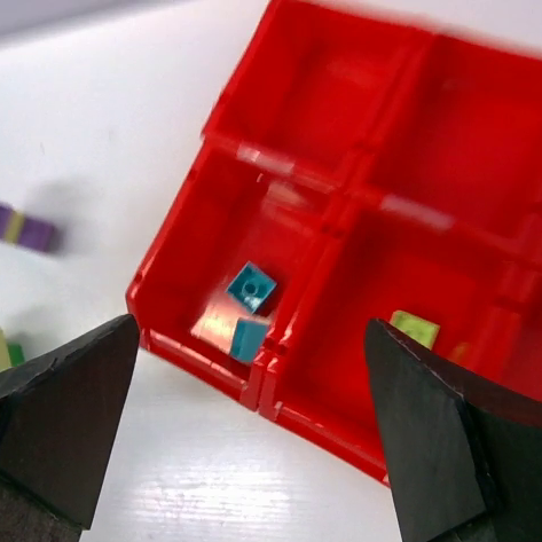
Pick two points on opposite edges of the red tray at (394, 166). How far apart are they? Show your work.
True span ≈ 32.8 cm
Opposite edges: (349, 460), (451, 37)
Apparent span = √((451 - 349)² + (460 - 37)²) = 435 px
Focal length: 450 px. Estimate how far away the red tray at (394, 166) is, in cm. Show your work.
Depth = focal length · true span / apparent span = 450 · 32.8 / 435 = 33.9 cm
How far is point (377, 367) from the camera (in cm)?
13.1
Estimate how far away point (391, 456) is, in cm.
11.8
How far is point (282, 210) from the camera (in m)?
0.398
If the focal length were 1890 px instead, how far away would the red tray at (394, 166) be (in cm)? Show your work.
Depth = focal length · true span / apparent span = 1890 · 32.8 / 435 = 142.5 cm
